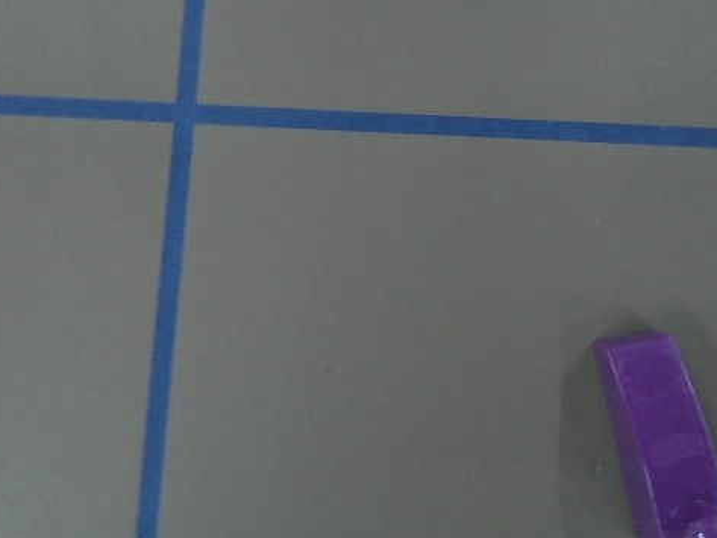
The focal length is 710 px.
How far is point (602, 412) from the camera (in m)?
0.334
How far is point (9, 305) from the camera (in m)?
0.331
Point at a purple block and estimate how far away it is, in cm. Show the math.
Location: (670, 470)
Edges: (619, 453), (707, 432)
Size in the image = √((707 - 619)² + (453 - 432)²) = 90 px
Actual size ≈ 4.0 cm
Depth = focal length · actual size / size in the image = 710 · 4.0 / 90 = 31.6 cm
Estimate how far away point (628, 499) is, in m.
0.326
